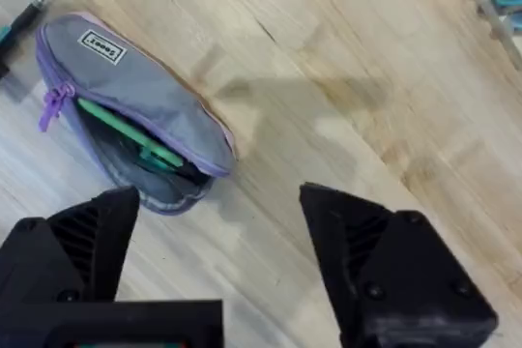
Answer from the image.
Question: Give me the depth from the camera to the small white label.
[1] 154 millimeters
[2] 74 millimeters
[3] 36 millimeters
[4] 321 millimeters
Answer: 4

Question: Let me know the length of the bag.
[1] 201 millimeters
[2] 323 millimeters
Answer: 1

